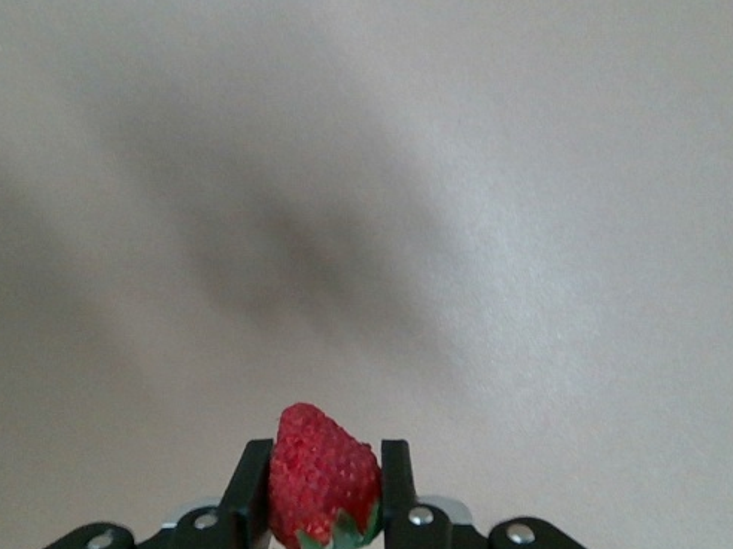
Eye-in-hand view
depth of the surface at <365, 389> 26.7 cm
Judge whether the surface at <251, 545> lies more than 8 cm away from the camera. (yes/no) Yes
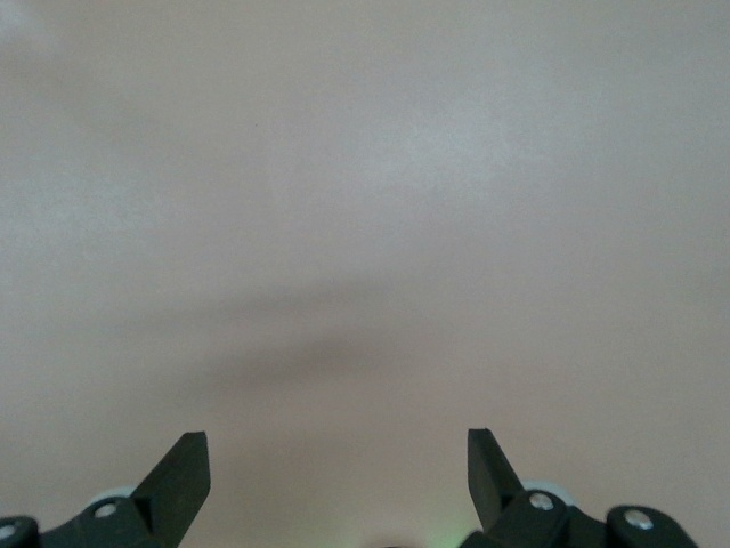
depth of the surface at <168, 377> 66.4 cm
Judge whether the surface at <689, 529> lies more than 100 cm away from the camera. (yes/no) No
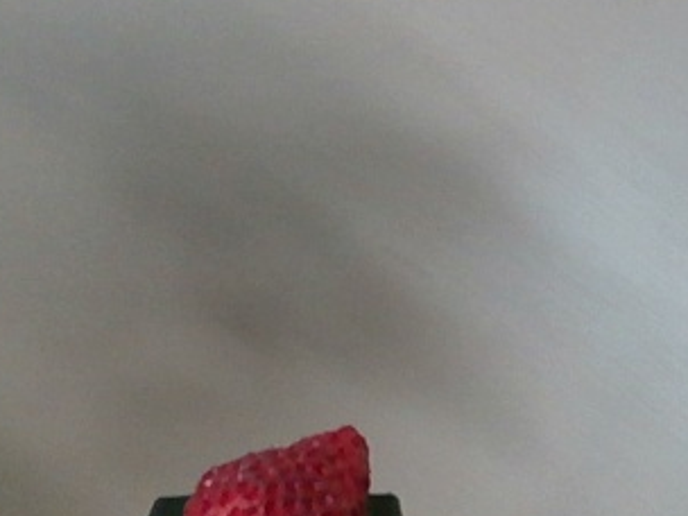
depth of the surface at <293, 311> 26.2 cm
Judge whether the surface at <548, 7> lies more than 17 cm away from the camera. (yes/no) Yes
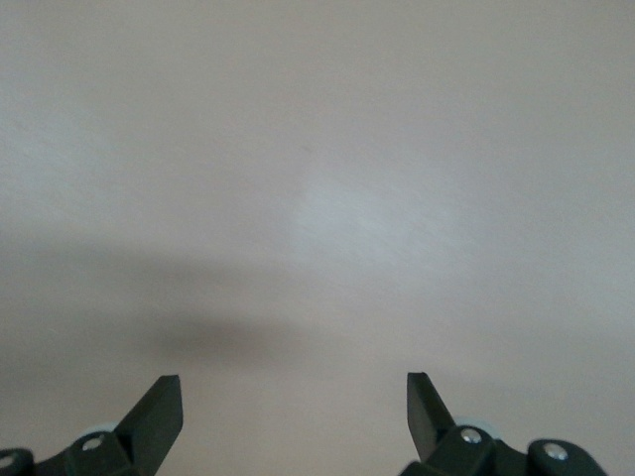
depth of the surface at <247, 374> 35.0 cm
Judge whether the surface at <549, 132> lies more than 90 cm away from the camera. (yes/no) No
